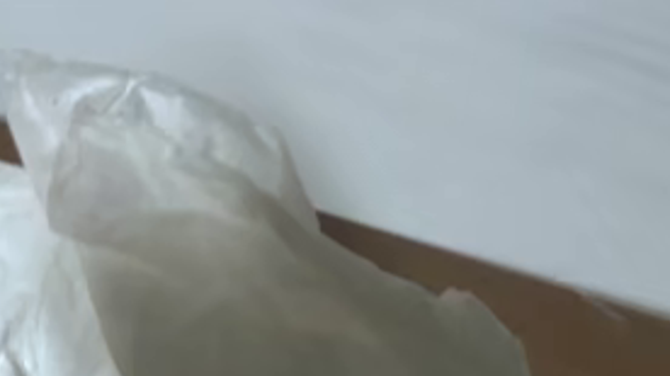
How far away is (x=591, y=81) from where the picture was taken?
0.355 meters

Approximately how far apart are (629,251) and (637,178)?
0.168 feet

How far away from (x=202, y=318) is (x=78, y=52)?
32.7cm

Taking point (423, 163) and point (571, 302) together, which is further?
point (571, 302)

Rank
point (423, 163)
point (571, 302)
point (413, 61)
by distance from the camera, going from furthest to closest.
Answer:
point (571, 302), point (423, 163), point (413, 61)

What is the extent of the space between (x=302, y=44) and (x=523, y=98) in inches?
4.02

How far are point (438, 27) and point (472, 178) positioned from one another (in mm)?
88

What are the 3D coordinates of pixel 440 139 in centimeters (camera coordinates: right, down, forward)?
(4.9, -2.3, 39.2)

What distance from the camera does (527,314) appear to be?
43.0cm

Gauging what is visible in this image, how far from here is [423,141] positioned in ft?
1.297

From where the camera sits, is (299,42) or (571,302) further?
(571,302)

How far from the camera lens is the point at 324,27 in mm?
360

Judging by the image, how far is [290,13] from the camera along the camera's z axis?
357mm

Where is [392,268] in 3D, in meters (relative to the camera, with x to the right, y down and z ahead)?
(0.029, 0.044, 0.432)

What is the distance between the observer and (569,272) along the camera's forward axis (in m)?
0.442

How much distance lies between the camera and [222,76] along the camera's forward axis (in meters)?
0.388

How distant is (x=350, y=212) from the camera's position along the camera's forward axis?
44.1 centimetres

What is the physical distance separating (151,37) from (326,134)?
0.322ft

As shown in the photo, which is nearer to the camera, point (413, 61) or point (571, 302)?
point (413, 61)

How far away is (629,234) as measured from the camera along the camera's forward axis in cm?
41.3

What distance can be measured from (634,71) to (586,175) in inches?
2.40

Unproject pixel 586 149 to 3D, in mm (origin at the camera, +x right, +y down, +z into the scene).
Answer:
(114, -17, 381)

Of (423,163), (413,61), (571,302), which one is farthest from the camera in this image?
(571,302)
